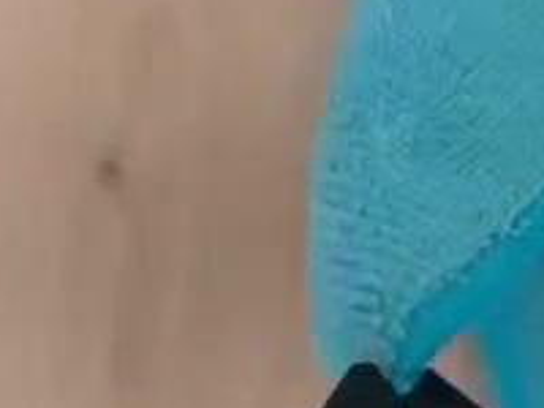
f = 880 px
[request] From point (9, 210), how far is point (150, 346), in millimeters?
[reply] 36
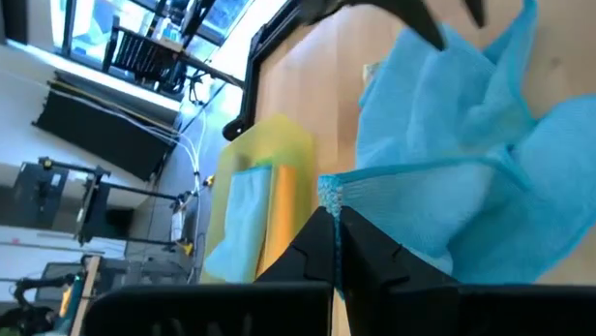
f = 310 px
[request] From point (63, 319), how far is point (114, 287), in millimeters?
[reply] 390
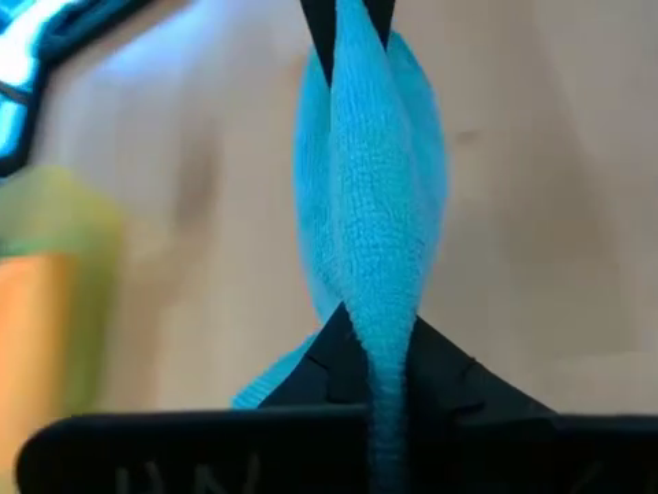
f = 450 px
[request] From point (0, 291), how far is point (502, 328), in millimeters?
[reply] 354
